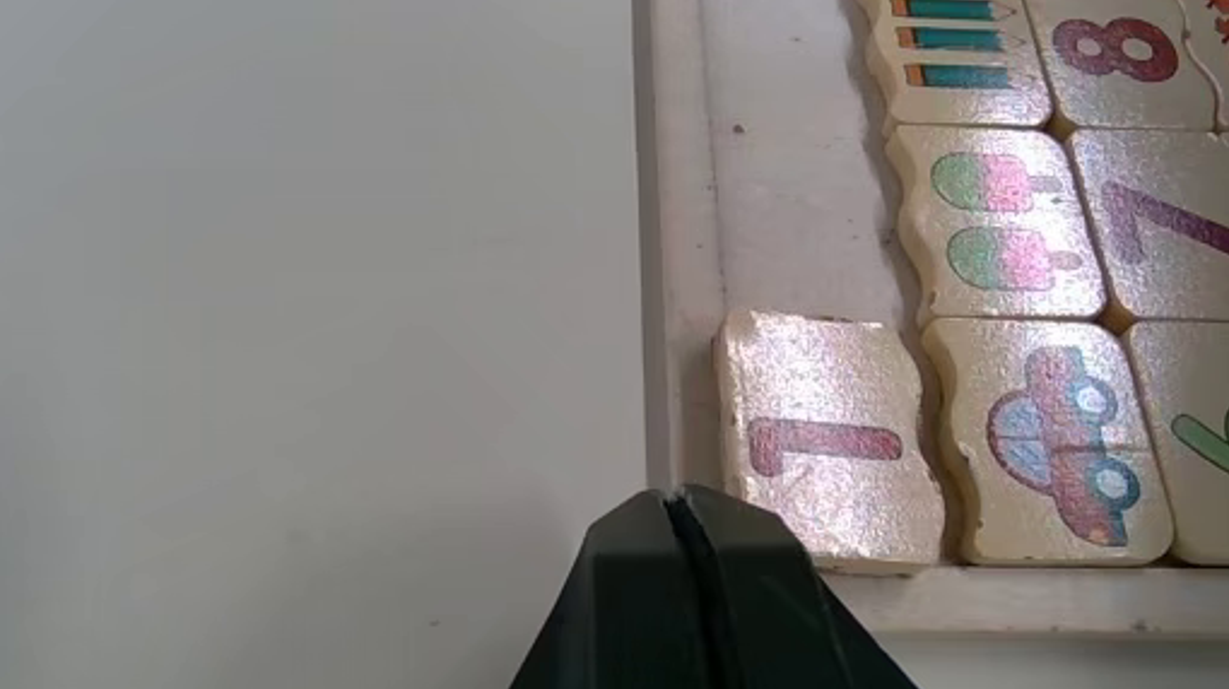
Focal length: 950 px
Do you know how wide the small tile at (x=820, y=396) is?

About 2.7 centimeters across.

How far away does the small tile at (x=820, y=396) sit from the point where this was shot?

Its depth is about 12.9 centimeters.

